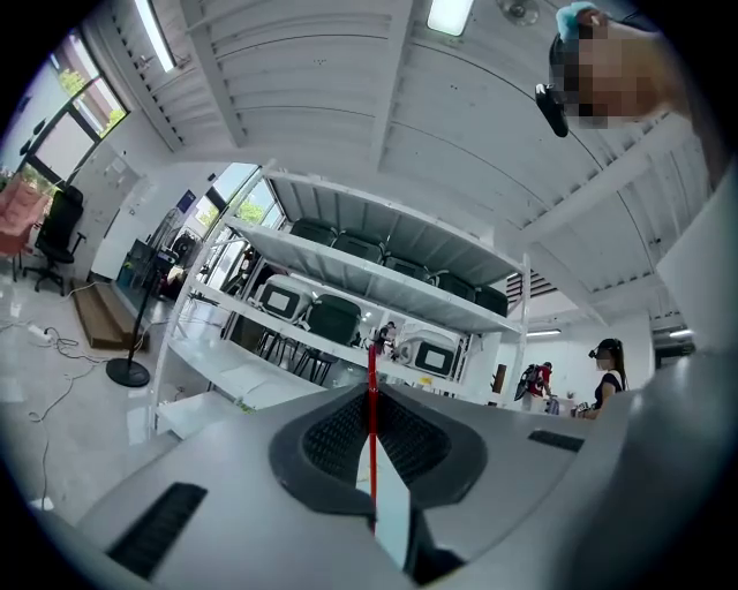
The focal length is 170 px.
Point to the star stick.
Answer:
(371, 429)

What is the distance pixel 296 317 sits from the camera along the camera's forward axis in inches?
36.44

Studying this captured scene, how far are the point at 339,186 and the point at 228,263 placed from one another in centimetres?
531.0

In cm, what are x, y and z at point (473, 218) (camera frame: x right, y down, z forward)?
(119.1, -89.0, 173.7)

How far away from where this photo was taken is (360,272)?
101.0 cm

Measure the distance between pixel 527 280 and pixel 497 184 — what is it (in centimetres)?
119.1

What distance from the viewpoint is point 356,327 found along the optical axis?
39.76 inches

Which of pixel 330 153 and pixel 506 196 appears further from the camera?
pixel 330 153

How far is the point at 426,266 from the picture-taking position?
3.407 feet

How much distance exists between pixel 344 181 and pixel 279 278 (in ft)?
4.873

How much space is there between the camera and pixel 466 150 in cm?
125.1

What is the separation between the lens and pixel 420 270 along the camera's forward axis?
1037 mm

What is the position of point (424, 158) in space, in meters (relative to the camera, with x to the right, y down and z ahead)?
(0.573, -1.433, 1.495)

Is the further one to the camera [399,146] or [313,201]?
[399,146]

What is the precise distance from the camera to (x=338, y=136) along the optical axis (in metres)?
1.526

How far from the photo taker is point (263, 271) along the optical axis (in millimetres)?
1466

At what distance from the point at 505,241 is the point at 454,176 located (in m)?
0.955
